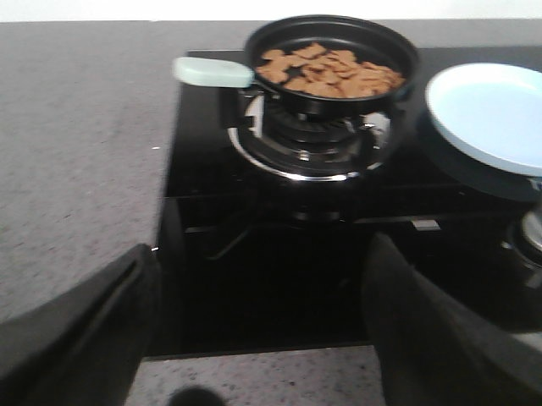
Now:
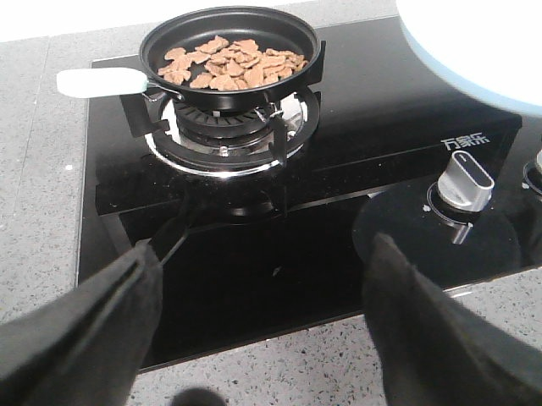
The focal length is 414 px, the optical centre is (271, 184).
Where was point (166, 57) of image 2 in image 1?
[263, 56]
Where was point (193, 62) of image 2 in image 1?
[289, 65]
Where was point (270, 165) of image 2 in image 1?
[347, 175]
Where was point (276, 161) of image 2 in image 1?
[354, 172]
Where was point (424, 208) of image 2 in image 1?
[503, 245]
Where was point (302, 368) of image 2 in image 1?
[360, 383]
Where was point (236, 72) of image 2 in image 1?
[332, 80]
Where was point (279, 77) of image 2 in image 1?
[375, 91]
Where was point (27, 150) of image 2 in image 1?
[119, 126]
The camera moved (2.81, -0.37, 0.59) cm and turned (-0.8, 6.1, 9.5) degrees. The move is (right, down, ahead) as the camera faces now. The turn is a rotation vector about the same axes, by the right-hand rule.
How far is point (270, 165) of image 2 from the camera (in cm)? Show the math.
In image 1: (347, 175)
Lens distortion: small
Without the rotation = (347, 175) rotated by (0.8, -6.1, -9.5) degrees = (299, 161)
Shift in x = 299 - 270 = 29 px
Pixels from centre = 299 - 271 = 28 px
Depth = (focal length × move right - pixels from centre × move ahead) / shift = (414 × 2.81 - 28 × 0.59) / 29 = (1163.34 - 16.52) / 29 = 1146.82 / 29 = 39.5 cm
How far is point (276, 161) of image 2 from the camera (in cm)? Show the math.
In image 1: (354, 172)
Lens distortion: small
Without the rotation = (354, 172) rotated by (0.8, -6.1, -9.5) degrees = (306, 157)
Shift in x = 306 - 276 = 30 px
Pixels from centre = 306 - 271 = 35 px
Depth = (focal length × move right - pixels from centre × move ahead) / shift = (414 × 2.81 - 35 × 0.59) / 30 = (1163.34 - 20.65) / 30 = 1142.69 / 30 = 38.1 cm
